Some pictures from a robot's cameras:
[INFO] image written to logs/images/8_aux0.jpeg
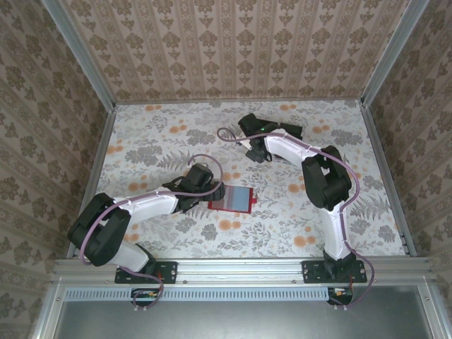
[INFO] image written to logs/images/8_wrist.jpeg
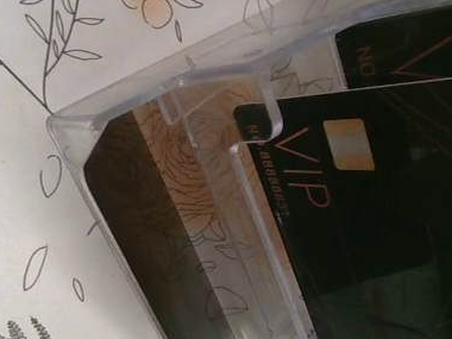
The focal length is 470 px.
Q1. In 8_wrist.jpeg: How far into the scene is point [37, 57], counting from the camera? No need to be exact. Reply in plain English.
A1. The photo places point [37, 57] at a depth of 11 centimeters.

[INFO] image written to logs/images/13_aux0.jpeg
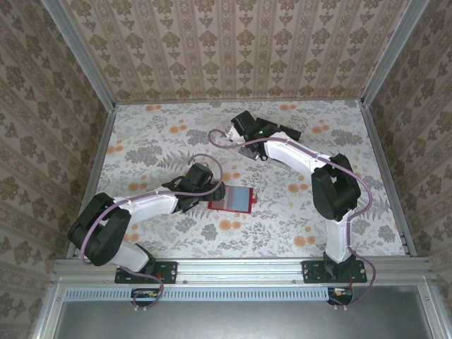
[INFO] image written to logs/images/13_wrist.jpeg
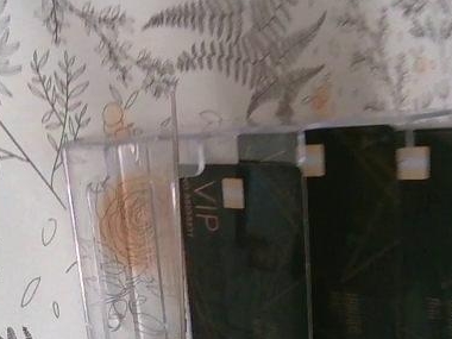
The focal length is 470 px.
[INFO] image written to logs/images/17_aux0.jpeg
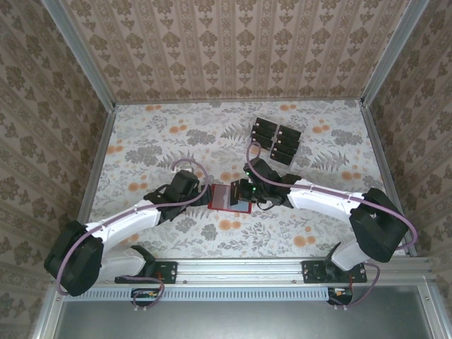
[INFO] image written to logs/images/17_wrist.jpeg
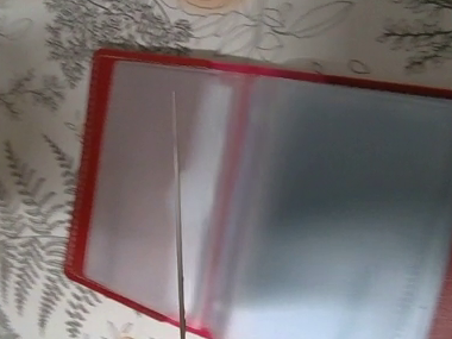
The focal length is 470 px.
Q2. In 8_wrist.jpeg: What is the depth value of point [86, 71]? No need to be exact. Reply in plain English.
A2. From where the picture was taken, point [86, 71] is about 11 centimeters away.

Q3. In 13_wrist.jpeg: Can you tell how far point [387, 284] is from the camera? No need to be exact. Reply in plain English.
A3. The depth at point [387, 284] is 16 centimeters.

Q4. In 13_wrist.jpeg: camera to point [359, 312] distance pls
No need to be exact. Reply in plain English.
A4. Relative to the camera, point [359, 312] sits at a depth of 17 centimeters.

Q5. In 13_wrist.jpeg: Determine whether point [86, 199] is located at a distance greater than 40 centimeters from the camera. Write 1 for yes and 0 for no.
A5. 0

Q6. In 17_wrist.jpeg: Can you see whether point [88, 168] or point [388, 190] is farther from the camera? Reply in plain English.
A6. Comparing point [88, 168] with point [388, 190], the object at greater depth is point [88, 168].

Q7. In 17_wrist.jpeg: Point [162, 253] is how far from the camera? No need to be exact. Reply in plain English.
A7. The range from the camera to point [162, 253] is 19 centimeters.

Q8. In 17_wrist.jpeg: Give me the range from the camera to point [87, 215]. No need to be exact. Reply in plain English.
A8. Looking through the camera, point [87, 215] is about 21 centimeters away.

